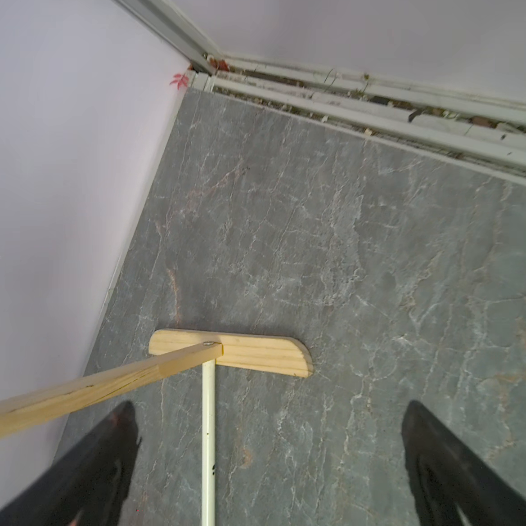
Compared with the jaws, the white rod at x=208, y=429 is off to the left.
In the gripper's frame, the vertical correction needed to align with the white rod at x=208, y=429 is 204 millimeters down.
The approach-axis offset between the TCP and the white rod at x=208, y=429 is 136 millimeters.
